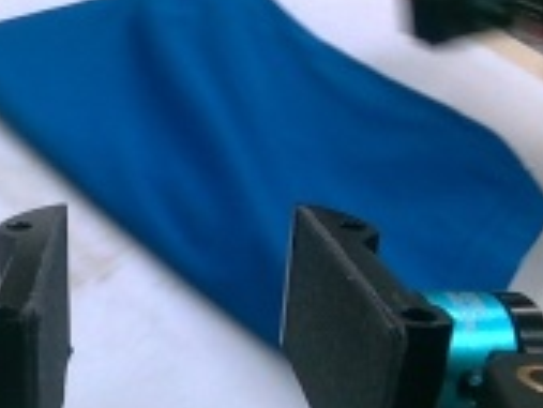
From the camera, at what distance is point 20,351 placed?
7.4 centimetres

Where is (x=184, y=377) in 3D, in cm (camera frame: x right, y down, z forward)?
(-2.6, 5.2, 20.5)

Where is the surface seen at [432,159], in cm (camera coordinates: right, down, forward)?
(7.1, -2.0, 34.8)

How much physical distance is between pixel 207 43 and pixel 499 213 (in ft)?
0.503

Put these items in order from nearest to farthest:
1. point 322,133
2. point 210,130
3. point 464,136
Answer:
point 210,130 < point 322,133 < point 464,136

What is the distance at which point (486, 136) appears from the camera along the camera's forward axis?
1.211 feet

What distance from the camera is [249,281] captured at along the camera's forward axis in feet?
0.800

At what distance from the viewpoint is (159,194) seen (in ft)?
0.849

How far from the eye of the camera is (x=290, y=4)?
43.7 centimetres

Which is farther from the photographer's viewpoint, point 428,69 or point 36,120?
point 428,69

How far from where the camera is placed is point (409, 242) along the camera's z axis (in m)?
0.298

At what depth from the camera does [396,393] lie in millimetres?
81

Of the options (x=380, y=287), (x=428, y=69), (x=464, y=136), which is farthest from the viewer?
(x=428, y=69)

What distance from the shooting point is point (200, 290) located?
9.24 inches

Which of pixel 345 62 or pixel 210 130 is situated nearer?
pixel 210 130

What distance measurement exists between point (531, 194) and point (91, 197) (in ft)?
0.679

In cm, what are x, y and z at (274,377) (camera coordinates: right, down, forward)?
(0.1, 5.4, 22.1)

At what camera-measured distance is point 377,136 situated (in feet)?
1.142

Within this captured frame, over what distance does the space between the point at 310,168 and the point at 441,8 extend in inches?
3.47

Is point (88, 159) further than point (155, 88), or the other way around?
point (155, 88)

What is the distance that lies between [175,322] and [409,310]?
0.478 ft

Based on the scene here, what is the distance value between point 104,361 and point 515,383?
0.144 meters

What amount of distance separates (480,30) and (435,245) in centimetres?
9.6
